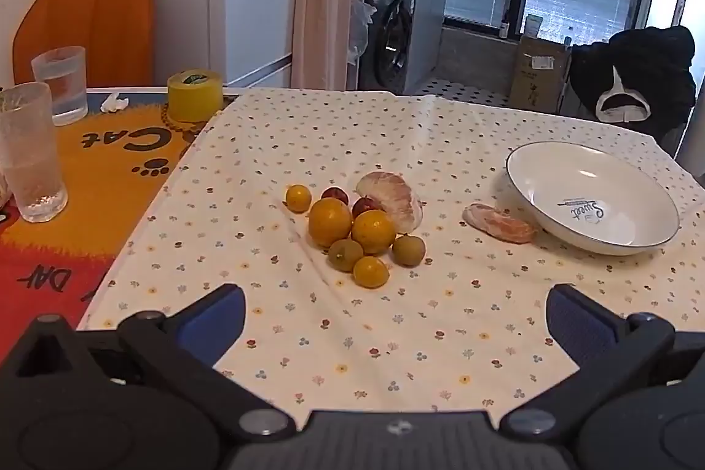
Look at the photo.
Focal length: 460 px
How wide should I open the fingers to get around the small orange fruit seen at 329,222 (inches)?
1.6
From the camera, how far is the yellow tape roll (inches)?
21.9
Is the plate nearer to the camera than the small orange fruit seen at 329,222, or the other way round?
small orange fruit
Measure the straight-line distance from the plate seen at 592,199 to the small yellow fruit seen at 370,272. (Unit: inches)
11.7
